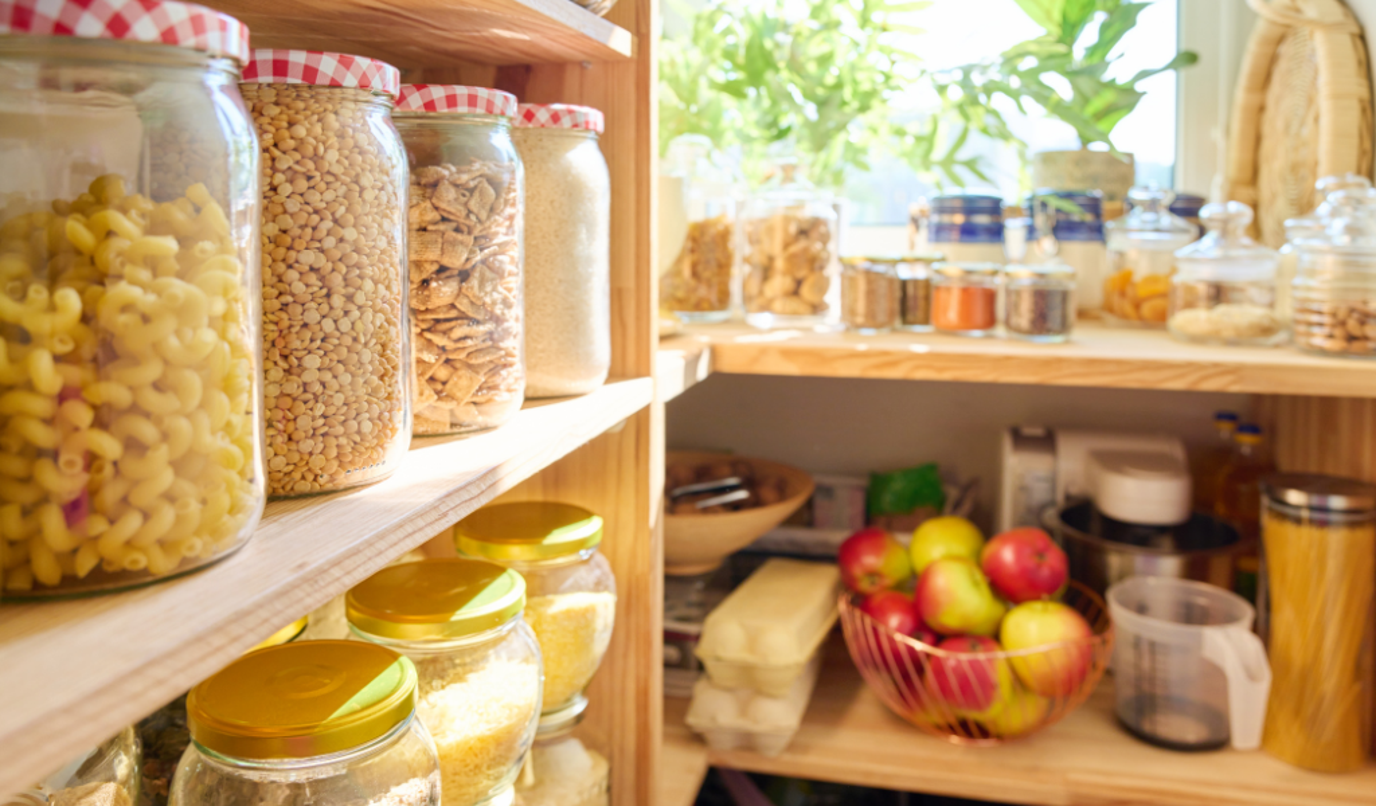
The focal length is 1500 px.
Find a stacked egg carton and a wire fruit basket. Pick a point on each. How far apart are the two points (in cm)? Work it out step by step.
Stacked egg carton: at (763, 656), depth ≈ 147.3 cm
Wire fruit basket: at (980, 676), depth ≈ 146.1 cm
Gap across the image ≈ 21.0 cm
Depth gap = 147.3 - 146.1 = 1.2 cm
Straight-line distance = √(gap across the image² + depth gap²) = √(21.0² + 1.2²) = 21.0 cm
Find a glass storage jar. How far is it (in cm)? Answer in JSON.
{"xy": [332, 269], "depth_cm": 76.8}
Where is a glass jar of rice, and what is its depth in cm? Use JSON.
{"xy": [565, 249], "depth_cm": 103.2}
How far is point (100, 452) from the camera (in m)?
0.641
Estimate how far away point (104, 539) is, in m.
0.646
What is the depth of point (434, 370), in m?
0.899
